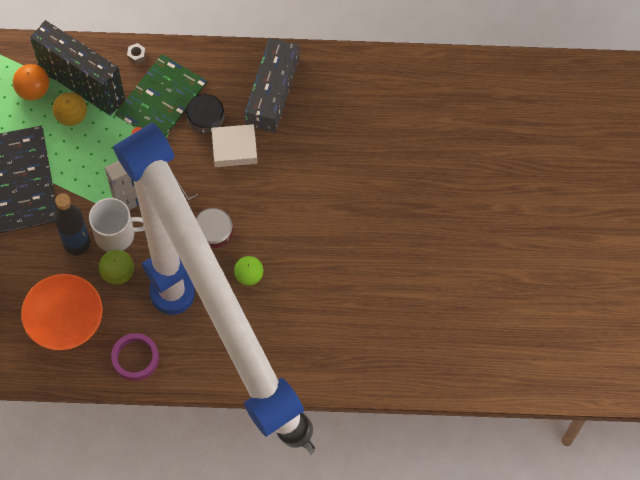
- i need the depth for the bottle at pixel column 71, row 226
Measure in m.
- 3.32 m
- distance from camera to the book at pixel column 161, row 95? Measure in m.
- 3.59 m
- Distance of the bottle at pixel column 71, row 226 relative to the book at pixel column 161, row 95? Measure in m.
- 0.44 m
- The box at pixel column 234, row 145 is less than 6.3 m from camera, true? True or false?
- True
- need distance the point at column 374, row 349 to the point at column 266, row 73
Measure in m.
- 0.68 m
